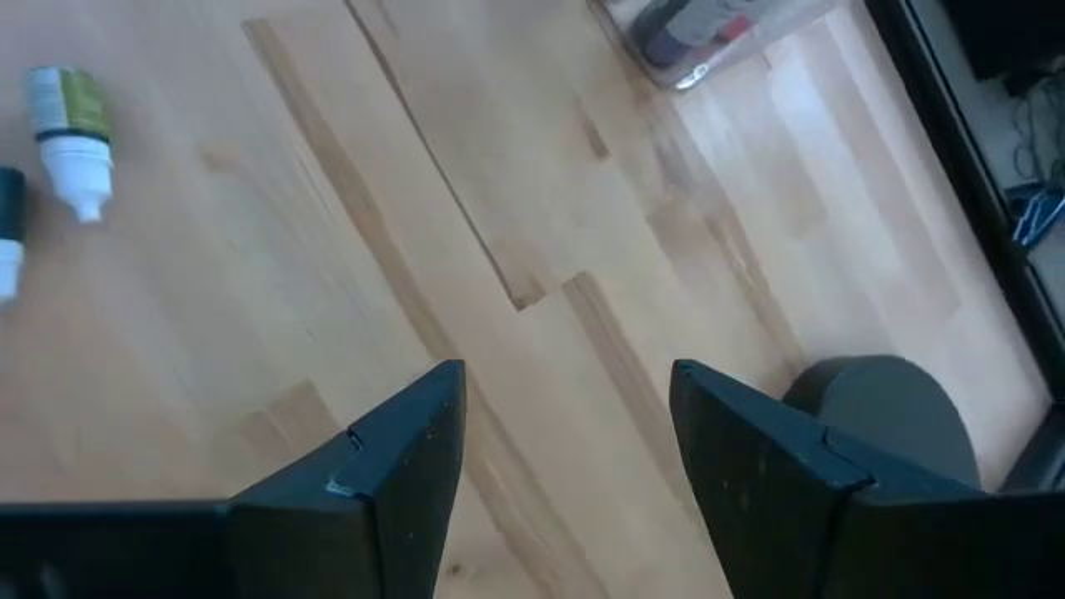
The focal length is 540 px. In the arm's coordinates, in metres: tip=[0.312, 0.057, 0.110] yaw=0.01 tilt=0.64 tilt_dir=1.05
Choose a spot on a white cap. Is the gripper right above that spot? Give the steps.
White cap: pixel (75, 157)
Where the gripper would land: (451, 395)
Offset right in the image ≈ -0.127 m
Offset up in the image ≈ 0.072 m
Image right, in the arm's axes = (cos(yaw), sin(yaw)) = (cos(0.01), sin(0.01)) = (1.000, 0.010)
Image up, in the arm's axes = (-sin(yaw), cos(yaw)) = (-0.010, 1.000)
Move = offset right × image right + offset up × image up = -0.127 × (1.000, 0.010) + 0.072 × (-0.010, 1.000) = (-0.128, 0.071) m
Goal = tip + move = (0.312, 0.057) + (-0.128, 0.071) = (0.184, 0.128) m
Distance to move = √((-0.128)² + 0.071²) = 0.146 m
Lined up (within 0.02 m)? 0.146 ≥ 0.02, so no
